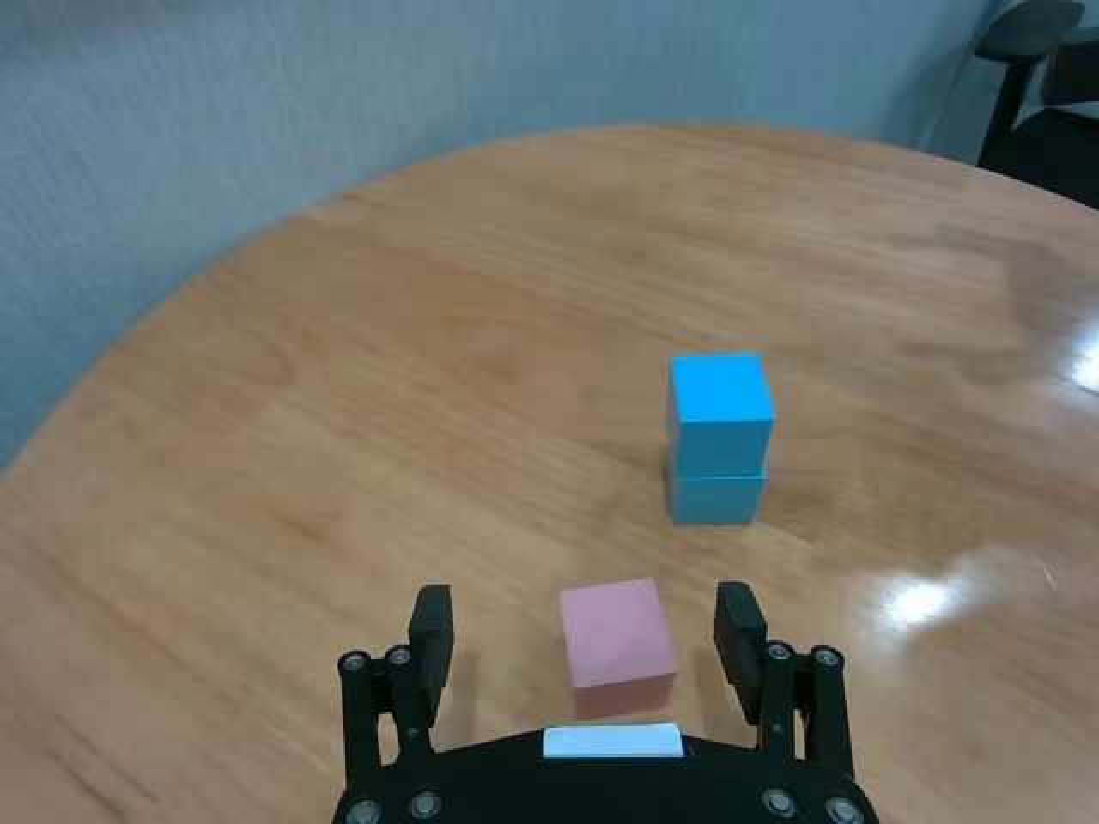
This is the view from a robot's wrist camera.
- How wide is the pale pink cube from the gripper's point of view in cm? Format: JSON
- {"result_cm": 3.0}
- How far off is the pale pink cube from whoever took this picture in cm? Format: JSON
- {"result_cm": 19.5}
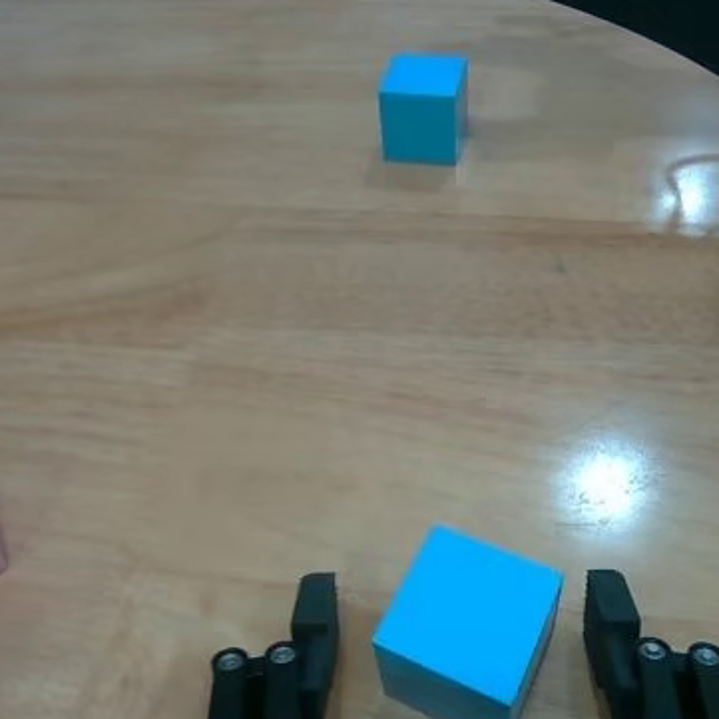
- How wide is the block from the gripper's point of view in cm? Format: JSON
- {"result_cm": 3.0}
- How far off is the block from whoever took this picture in cm? Format: JSON
- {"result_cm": 14.9}
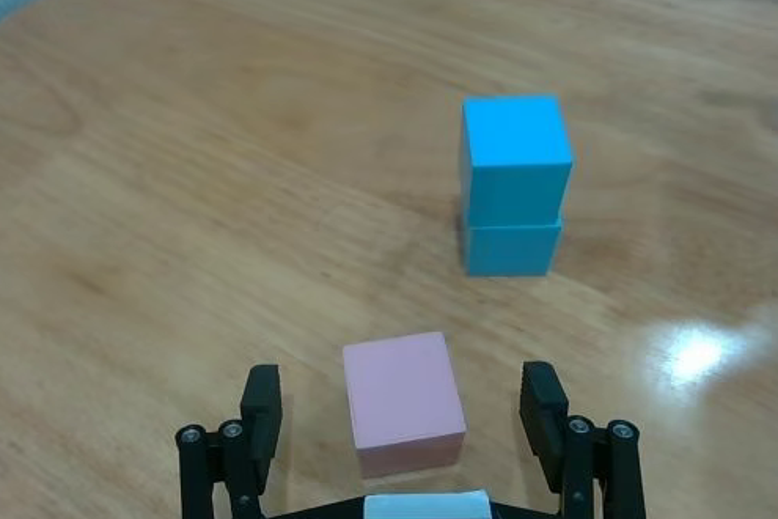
- How wide is the pink block from the gripper's point of view in cm? Format: JSON
- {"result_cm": 2.9}
- How far off is the pink block from whoever took this picture in cm? Format: JSON
- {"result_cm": 16.7}
